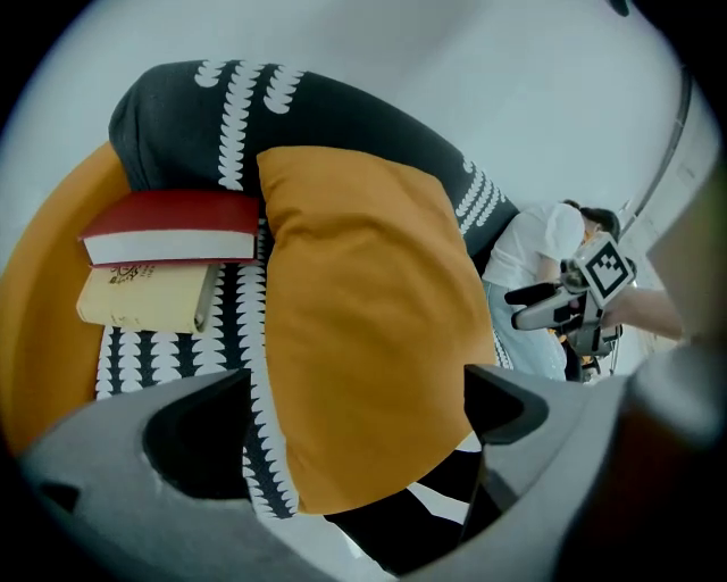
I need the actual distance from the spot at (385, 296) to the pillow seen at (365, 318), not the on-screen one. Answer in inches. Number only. 1.2
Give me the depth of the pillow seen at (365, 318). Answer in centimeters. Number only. 16.1
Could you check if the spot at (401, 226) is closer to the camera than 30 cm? Yes
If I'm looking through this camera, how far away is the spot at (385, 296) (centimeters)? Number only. 17.1
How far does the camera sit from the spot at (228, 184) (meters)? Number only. 0.230
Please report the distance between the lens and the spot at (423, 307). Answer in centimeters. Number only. 18.3
